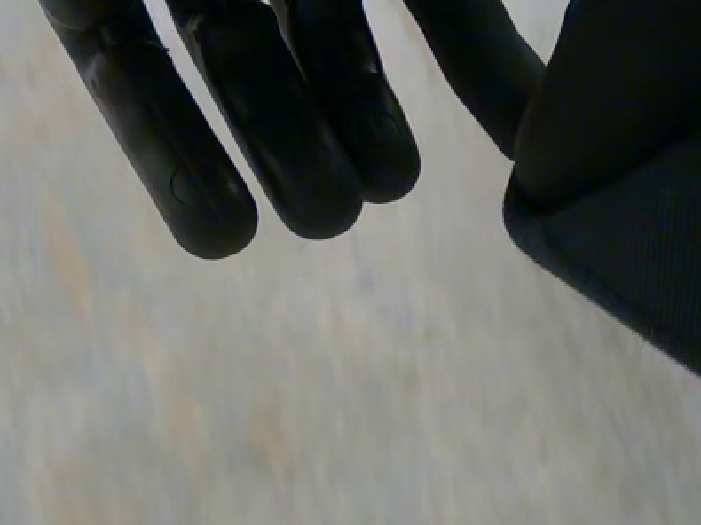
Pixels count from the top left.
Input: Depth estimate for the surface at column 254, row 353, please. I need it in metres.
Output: About 0.546 m from the camera.
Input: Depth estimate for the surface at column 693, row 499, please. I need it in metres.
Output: About 0.505 m from the camera.
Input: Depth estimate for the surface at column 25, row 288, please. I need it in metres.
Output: About 0.568 m from the camera.
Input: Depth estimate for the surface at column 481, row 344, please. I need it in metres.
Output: About 0.541 m from the camera.
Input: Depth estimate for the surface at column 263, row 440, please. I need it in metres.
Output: About 0.529 m from the camera.
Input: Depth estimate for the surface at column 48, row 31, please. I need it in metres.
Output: About 0.629 m from the camera.
